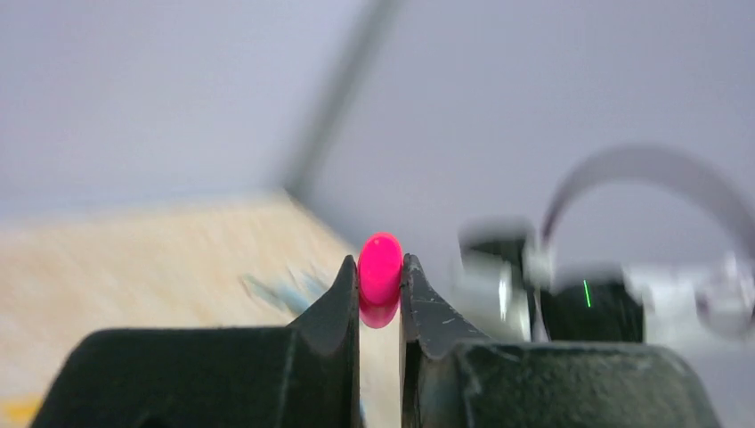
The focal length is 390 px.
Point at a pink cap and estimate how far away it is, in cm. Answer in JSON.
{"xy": [381, 258], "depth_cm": 12.8}
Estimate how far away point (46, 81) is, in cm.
42.6
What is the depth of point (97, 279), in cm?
45.3
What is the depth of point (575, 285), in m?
0.35
